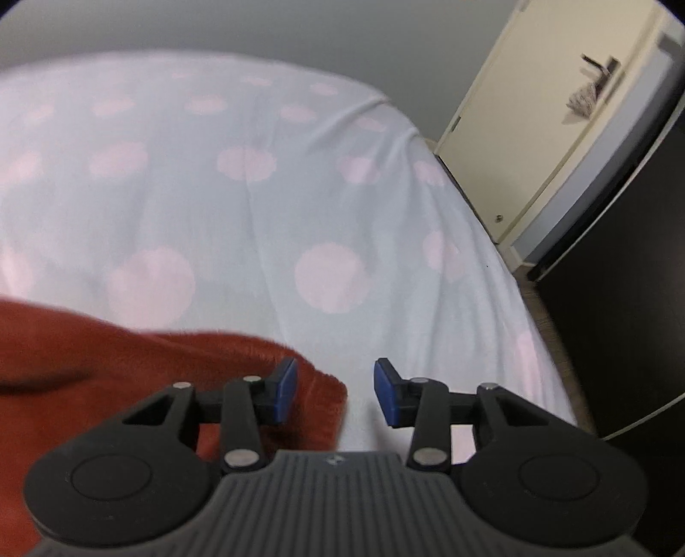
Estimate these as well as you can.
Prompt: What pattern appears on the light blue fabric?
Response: The light blue fabric has a pattern of pale pink polka dots.

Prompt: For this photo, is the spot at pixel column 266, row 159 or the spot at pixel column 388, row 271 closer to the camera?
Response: spot at pixel column 388, row 271

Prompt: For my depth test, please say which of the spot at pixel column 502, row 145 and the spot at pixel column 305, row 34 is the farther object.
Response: spot at pixel column 502, row 145

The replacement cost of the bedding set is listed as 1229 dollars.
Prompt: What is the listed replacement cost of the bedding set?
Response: The listed replacement cost of the bedding set is 1229 dollars.

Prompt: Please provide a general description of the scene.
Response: The photo shows an indoor room in which a pale fabric covers a broad surface, with a reddish-brown cloth lying on it at the left. A cream door and a dark panel-like surface are visible towards the right. The black gripper with blue-tipped fingers appears along the bottom edge.

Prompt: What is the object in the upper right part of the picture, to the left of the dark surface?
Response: A cream door

